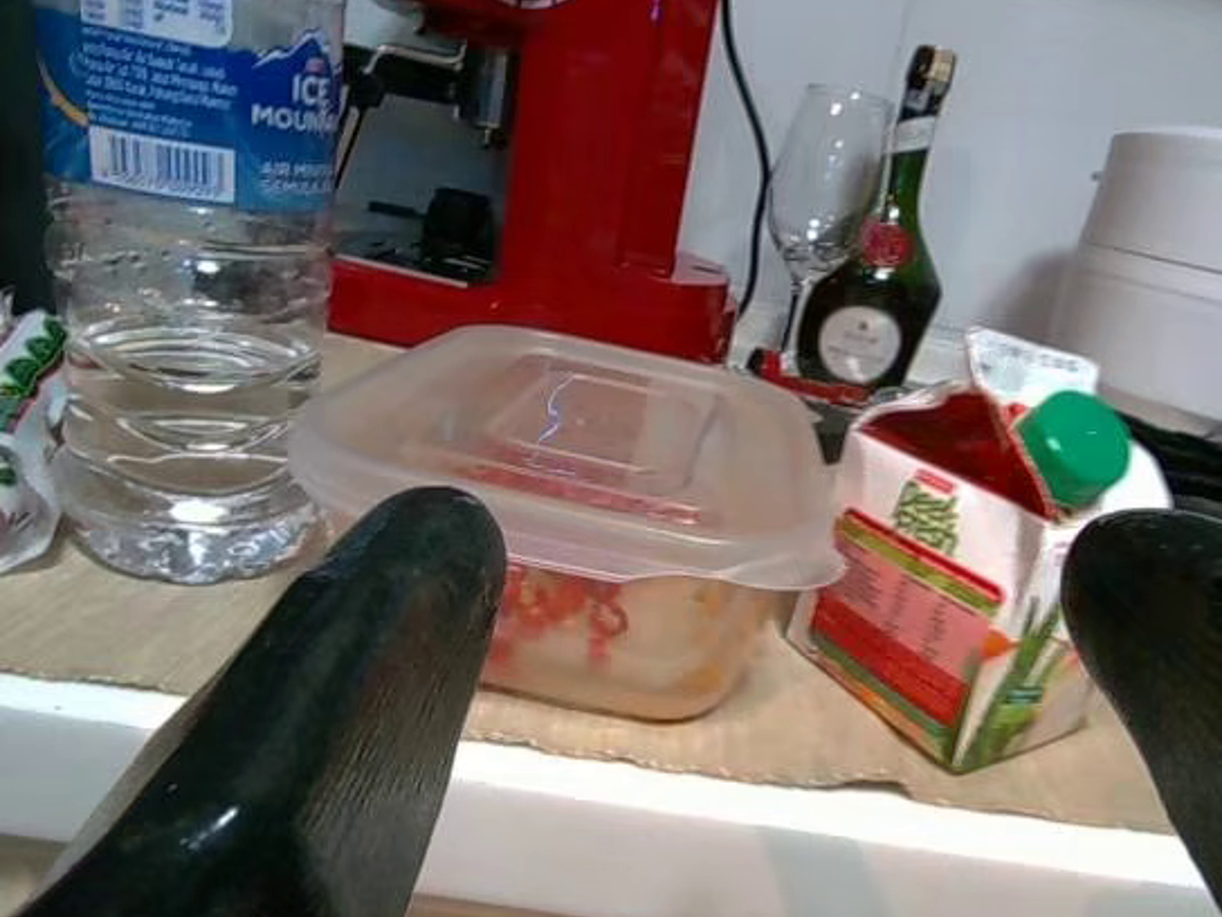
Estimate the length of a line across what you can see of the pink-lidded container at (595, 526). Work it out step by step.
Physical size ≈ 12.2 cm
Opposite edges: (291, 463), (837, 577)
Apparent size = √((837 − 291)² + (577 − 463)²) = 558 px
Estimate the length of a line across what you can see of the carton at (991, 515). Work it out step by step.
Physical size ≈ 11.3 cm
Opposite edges: (906, 736), (1054, 352)
Apparent size = √((1054 − 906)² + (736 − 352)²) = 412 px
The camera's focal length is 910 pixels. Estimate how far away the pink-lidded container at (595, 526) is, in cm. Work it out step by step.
Distance = focal length × physical size ÷ apparent size = 910 × 12.2 ÷ 558 = 19.9 cm
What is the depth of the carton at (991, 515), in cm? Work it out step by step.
Distance = focal length × physical size ÷ apparent size = 910 × 11.3 ÷ 412 = 25.0 cm
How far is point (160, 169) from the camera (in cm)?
19.6
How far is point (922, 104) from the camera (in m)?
0.590
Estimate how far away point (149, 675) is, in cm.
20.8
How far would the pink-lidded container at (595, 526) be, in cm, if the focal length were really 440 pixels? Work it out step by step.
Distance = focal length × physical size ÷ apparent size = 440 × 12.2 ÷ 558 = 9.6 cm
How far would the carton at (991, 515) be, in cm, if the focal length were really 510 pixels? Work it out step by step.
Distance = focal length × physical size ÷ apparent size = 510 × 11.3 ÷ 412 = 14.0 cm
